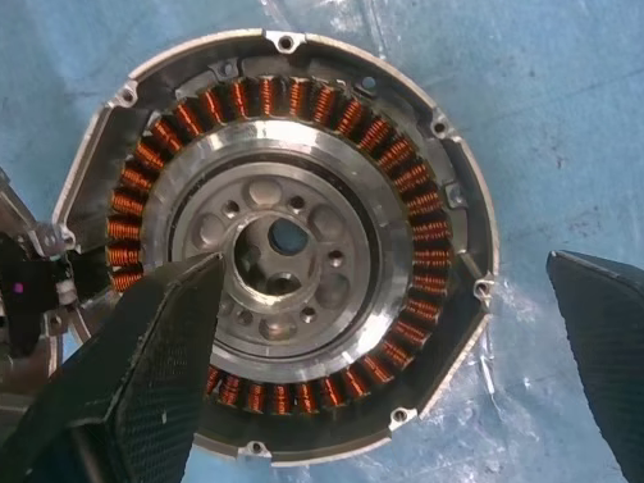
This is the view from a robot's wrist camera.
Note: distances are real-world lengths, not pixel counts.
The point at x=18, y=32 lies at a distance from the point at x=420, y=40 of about 10.6 centimetres.
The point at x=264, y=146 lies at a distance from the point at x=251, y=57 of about 2.0 centimetres.
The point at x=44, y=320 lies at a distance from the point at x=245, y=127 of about 6.1 centimetres.
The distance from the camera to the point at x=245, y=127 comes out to 11.5 centimetres.
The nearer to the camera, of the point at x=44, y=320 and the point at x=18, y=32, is the point at x=44, y=320.
